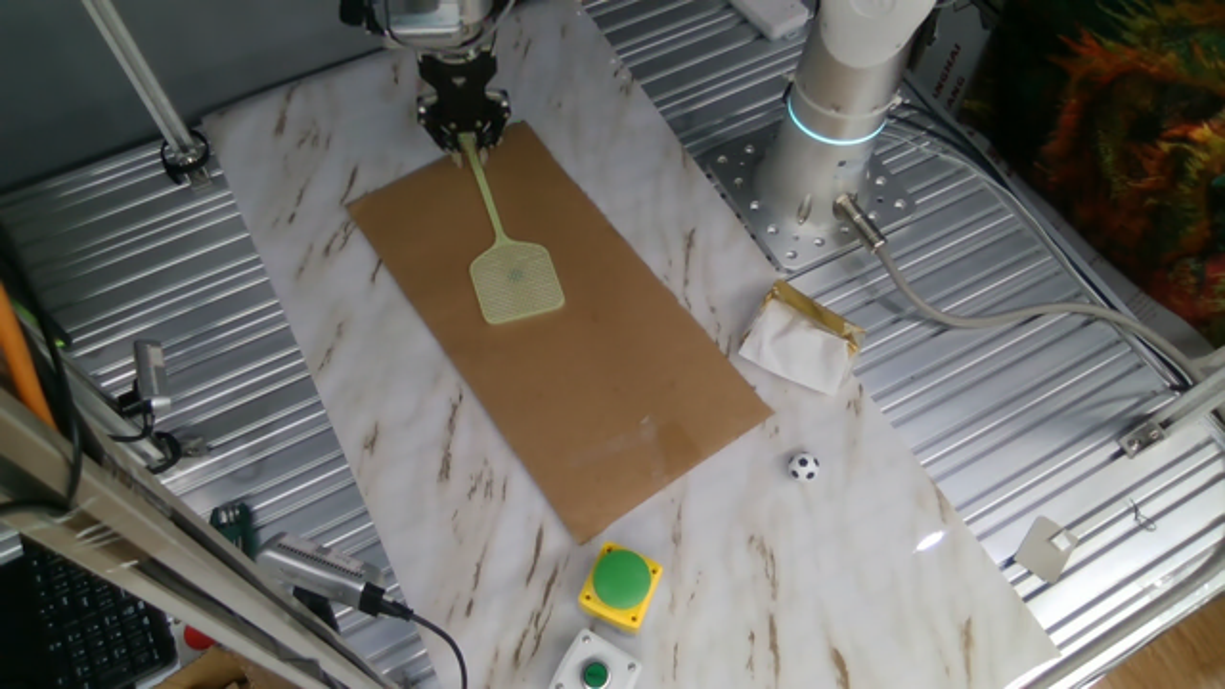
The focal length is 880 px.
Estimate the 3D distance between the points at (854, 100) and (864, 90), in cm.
1.7
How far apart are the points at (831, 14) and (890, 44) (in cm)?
7.3
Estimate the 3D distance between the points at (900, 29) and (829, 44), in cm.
8.2
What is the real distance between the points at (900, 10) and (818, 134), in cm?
21.0
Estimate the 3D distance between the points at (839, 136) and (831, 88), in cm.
7.7
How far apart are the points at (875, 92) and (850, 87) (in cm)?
3.3
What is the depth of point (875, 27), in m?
0.923
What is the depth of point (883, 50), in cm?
95.2
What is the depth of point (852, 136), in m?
1.079
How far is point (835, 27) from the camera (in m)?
0.947
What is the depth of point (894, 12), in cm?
90.0
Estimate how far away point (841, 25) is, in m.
0.940
